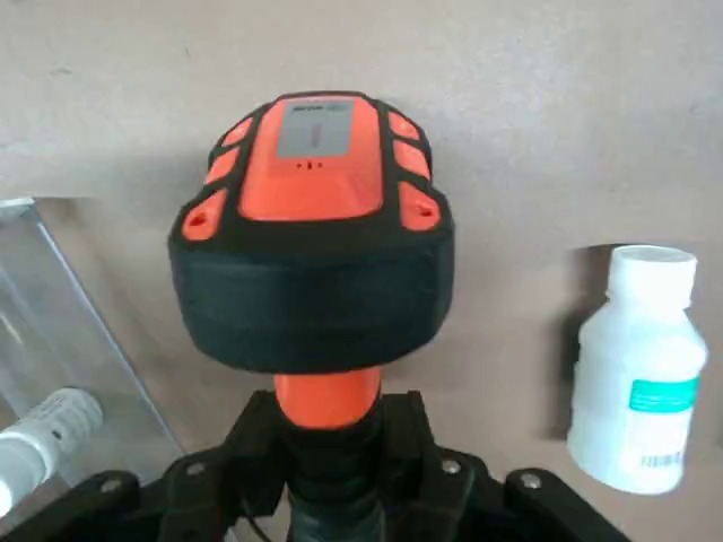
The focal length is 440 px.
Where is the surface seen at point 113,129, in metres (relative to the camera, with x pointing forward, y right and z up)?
(0.188, -0.109, 0.064)

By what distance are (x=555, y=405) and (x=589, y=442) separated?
30 millimetres

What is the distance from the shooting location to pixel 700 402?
0.706ft

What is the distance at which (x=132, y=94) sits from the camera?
18.3 cm

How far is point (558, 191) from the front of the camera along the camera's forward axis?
187 millimetres

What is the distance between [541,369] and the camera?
214 mm

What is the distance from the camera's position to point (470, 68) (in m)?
0.17

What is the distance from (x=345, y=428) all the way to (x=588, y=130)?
0.507 ft

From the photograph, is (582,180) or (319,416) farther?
(582,180)

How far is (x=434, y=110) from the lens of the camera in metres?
0.18

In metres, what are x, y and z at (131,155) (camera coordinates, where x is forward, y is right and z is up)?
(0.191, -0.103, 0.053)

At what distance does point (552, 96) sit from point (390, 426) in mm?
144

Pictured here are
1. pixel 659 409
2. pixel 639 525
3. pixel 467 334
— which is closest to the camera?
pixel 659 409

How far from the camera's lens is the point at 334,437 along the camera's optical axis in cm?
11.1

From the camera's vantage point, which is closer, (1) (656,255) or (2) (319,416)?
(2) (319,416)

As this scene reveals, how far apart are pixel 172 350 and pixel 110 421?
0.06m

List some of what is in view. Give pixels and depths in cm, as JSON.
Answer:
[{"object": "white bottle", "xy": [638, 374], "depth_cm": 16.9}, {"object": "barcode scanner", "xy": [329, 226], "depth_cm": 8.0}]

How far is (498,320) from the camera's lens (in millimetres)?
207
